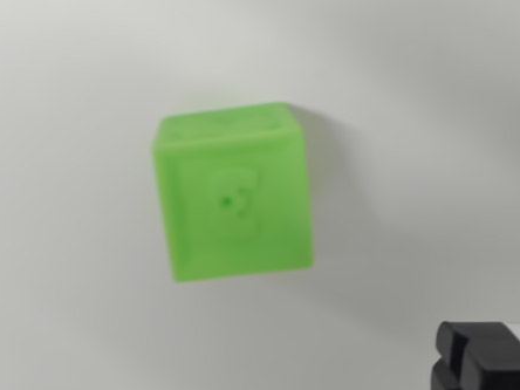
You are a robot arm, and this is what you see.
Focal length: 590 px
Tell me how wide the green cube is.
Answer:
~5.3 centimetres
